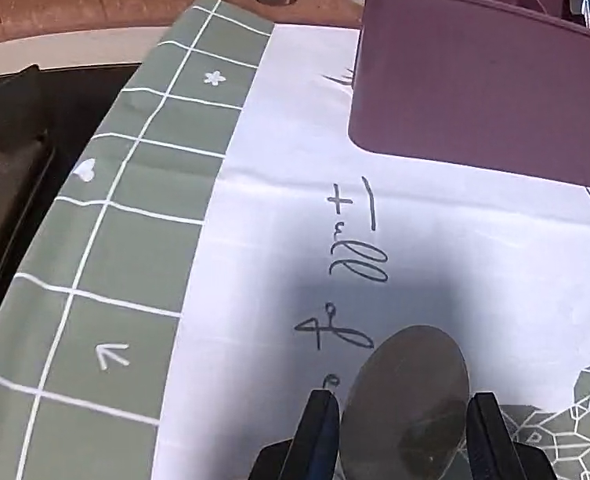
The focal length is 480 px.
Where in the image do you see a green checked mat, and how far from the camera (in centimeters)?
(85, 256), 20.3 centimeters

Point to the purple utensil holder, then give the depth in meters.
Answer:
(508, 100), 0.226 meters

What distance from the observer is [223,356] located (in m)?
0.186

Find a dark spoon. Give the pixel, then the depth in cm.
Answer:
(407,398), 11.8 cm

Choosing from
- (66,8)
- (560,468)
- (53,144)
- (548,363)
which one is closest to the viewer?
(560,468)

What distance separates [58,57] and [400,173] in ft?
0.941

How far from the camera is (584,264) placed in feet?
0.728

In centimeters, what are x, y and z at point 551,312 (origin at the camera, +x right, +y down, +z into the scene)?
(12.1, 3.4, 20.3)

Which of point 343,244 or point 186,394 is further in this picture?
point 343,244

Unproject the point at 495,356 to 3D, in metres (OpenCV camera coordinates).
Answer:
(0.085, 0.050, 0.189)

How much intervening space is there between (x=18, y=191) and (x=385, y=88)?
19.9cm

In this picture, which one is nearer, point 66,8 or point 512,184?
point 512,184

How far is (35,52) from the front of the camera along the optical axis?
0.344 m

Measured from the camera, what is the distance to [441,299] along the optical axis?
0.677ft

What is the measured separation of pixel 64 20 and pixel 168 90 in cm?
17.6

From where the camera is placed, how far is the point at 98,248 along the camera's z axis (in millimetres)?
207

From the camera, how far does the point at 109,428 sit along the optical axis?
160mm

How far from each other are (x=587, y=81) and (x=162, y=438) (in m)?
0.256

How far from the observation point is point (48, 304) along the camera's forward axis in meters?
0.185

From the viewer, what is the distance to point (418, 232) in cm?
23.1
